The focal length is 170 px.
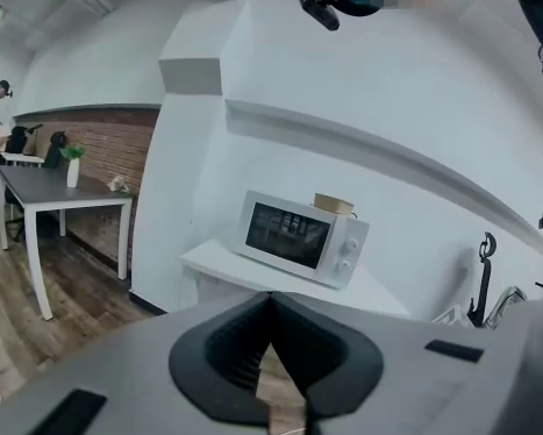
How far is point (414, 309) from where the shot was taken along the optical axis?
3.531ft

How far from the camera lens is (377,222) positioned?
1.020 metres

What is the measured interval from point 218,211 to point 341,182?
2.587 feet

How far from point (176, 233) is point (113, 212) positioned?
0.852 metres

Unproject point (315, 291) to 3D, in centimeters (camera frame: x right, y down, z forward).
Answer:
(14.2, 24.0, 53.8)

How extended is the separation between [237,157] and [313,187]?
50.2 centimetres

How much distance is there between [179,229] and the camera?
936mm

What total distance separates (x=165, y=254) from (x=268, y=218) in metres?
0.761

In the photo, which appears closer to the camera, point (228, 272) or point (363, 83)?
point (228, 272)

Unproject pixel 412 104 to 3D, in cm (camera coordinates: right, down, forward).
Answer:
(85.1, -66.9, 76.5)

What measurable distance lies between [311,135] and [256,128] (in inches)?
13.45

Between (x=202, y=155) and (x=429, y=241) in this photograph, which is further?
(x=429, y=241)

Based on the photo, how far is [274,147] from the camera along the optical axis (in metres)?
1.016

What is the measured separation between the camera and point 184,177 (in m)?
0.894

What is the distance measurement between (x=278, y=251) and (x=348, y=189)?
2.190ft

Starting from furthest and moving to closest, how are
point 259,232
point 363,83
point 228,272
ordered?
point 363,83
point 259,232
point 228,272

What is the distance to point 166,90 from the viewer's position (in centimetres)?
83.8

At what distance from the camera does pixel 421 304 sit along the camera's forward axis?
1067mm

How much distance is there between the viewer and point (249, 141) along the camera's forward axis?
1.023 meters

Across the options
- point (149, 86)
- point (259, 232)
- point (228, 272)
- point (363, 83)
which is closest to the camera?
point (228, 272)

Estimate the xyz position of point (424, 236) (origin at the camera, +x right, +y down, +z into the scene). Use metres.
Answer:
(1.074, 0.147, 1.004)

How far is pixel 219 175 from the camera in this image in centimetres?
106.0

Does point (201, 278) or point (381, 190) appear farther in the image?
point (381, 190)
